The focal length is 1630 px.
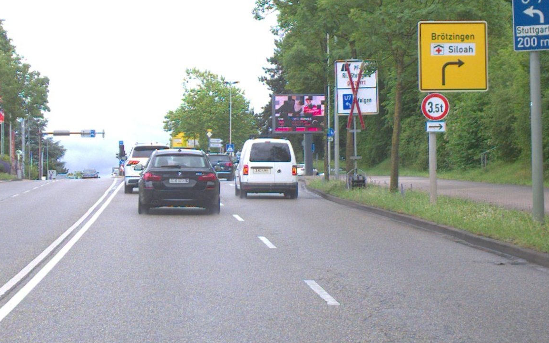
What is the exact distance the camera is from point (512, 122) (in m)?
67.8

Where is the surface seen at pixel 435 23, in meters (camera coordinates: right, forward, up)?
(3.46, 35.26, 3.17)

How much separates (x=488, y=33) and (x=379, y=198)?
22.1 feet

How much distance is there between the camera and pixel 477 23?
3535 cm

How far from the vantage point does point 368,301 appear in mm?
16006

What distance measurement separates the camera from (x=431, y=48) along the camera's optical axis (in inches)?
1377

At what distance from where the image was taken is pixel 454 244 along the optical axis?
83.0 ft

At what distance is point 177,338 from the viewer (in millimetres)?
12979

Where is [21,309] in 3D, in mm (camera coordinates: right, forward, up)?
(-2331, 14921, -1263)

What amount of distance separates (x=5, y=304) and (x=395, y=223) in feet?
54.4

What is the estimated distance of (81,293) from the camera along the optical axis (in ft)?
54.4

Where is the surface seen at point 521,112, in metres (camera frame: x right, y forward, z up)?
(9.84, 65.50, 2.34)

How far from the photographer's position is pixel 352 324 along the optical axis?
14294mm

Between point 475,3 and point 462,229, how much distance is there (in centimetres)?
1164

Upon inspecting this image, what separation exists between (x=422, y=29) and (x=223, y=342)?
28.1 meters

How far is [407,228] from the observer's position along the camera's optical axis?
29539mm

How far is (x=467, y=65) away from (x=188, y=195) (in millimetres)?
6647

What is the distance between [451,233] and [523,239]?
3690mm
